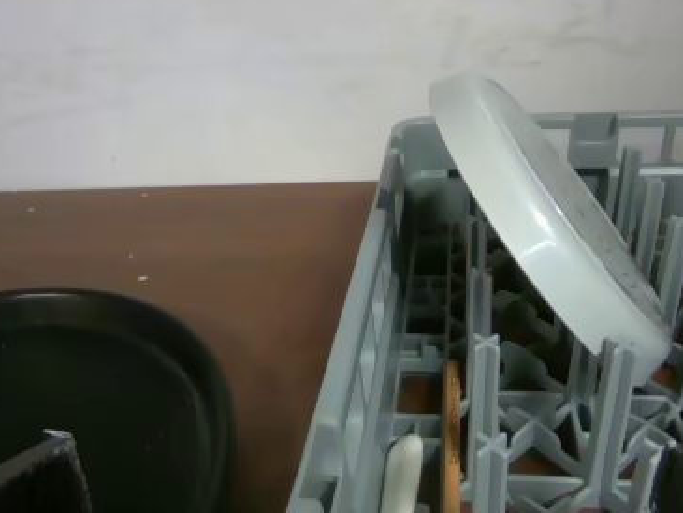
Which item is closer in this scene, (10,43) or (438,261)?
(438,261)

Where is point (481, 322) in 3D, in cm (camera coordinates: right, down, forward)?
(6.9, 3.3, 29.7)

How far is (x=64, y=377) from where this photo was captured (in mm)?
393

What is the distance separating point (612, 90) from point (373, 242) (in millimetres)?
382

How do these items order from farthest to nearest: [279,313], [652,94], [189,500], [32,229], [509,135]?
[32,229]
[652,94]
[279,313]
[189,500]
[509,135]

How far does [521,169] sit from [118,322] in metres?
0.307

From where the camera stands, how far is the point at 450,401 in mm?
316

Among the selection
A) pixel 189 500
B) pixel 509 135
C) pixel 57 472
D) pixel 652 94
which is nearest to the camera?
pixel 57 472

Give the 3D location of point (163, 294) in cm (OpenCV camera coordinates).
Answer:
(-13.7, 3.0, 47.8)

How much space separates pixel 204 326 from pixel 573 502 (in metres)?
0.270

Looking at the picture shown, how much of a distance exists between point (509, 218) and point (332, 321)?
0.215 m

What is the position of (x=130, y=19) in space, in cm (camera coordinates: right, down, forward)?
(-20.1, -22.6, 58.5)

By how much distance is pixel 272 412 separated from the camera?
0.353 m

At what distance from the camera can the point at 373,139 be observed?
0.613 metres

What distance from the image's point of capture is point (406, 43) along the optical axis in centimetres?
56.3

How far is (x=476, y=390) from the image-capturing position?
248mm

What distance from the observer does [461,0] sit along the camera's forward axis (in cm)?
53.9

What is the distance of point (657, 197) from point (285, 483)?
0.310 m

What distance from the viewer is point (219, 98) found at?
0.612 meters

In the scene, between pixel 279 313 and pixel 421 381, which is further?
pixel 279 313

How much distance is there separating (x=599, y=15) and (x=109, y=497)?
20.88 inches

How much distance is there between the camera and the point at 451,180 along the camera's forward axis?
472 millimetres

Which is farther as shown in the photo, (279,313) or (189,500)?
(279,313)
